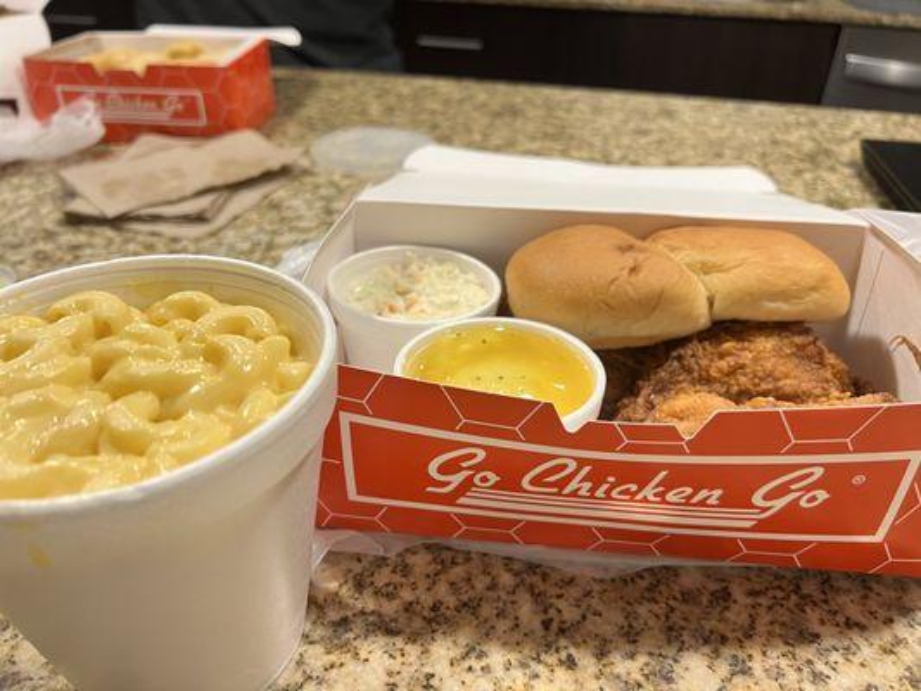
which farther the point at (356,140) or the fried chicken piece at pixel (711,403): the point at (356,140)
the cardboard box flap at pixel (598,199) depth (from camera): 21 inches
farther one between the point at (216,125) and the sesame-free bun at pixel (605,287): the point at (216,125)
